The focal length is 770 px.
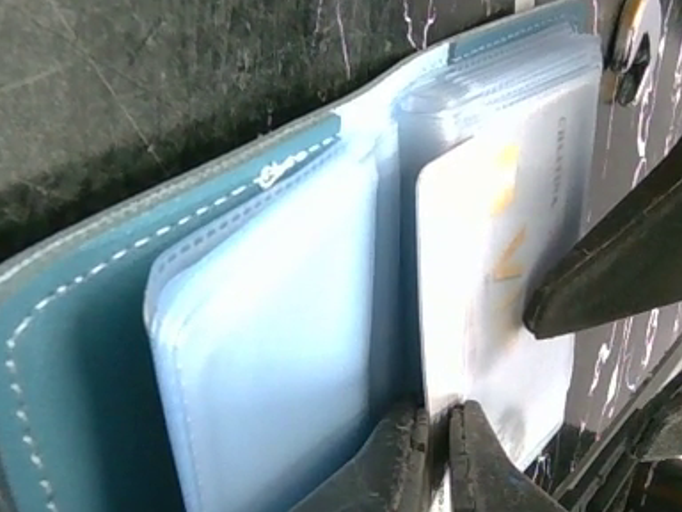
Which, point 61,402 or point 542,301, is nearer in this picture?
point 61,402

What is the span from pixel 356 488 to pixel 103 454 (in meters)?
0.032

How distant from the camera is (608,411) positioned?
34.8 centimetres

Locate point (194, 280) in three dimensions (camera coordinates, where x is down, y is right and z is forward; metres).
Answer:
(0.003, -0.014, 0.077)

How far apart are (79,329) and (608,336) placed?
277mm

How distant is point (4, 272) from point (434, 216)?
2.55 inches

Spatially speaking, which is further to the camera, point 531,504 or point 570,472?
point 570,472

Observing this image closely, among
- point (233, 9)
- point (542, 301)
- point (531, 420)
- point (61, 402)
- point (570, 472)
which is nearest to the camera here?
point (61, 402)

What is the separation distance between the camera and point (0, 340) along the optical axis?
0.067 metres

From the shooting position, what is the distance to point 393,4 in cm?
12.6

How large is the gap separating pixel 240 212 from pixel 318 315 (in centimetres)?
2.1

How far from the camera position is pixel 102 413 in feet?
0.252

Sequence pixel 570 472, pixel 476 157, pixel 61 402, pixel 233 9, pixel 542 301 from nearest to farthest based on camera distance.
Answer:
1. pixel 61 402
2. pixel 233 9
3. pixel 476 157
4. pixel 542 301
5. pixel 570 472

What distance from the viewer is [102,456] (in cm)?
7.8

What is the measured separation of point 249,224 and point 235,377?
17 mm

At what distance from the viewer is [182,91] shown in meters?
0.093

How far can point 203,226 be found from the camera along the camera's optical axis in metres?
0.085

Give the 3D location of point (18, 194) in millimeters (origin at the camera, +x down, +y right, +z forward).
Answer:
(-6, -30, 79)

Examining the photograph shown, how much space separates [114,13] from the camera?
83 millimetres

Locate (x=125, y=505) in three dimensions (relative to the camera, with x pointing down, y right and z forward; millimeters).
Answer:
(26, -22, 82)

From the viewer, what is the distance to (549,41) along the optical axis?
15.6 cm
